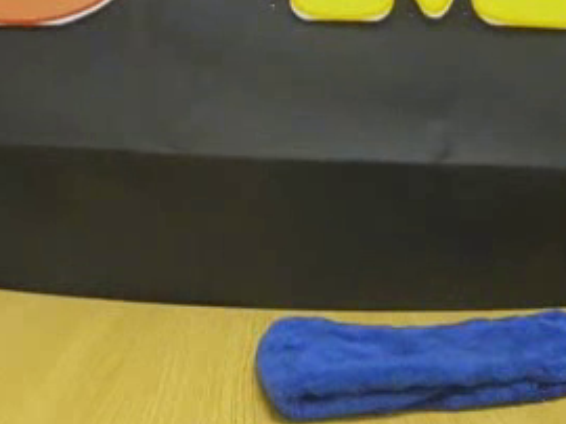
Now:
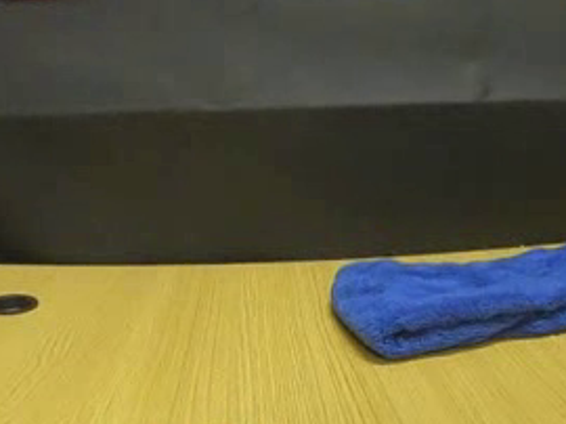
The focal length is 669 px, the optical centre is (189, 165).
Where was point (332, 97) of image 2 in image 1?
[287, 147]
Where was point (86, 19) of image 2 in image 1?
[55, 53]
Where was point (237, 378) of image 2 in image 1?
[147, 423]
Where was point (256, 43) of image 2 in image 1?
[217, 87]
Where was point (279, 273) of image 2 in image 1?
[216, 321]
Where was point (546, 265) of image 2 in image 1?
[479, 337]
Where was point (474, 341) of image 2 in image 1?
[384, 410]
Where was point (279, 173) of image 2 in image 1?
[228, 219]
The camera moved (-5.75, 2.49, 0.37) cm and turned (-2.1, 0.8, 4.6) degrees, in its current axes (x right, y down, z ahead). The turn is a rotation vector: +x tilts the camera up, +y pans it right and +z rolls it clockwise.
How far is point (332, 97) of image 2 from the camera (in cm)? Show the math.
In image 1: (287, 147)
Lens distortion: too large to triangulate
Depth ≈ 65.7 cm
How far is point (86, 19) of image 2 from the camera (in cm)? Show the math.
In image 1: (55, 53)
Lens distortion: too large to triangulate
Depth ≈ 69.6 cm
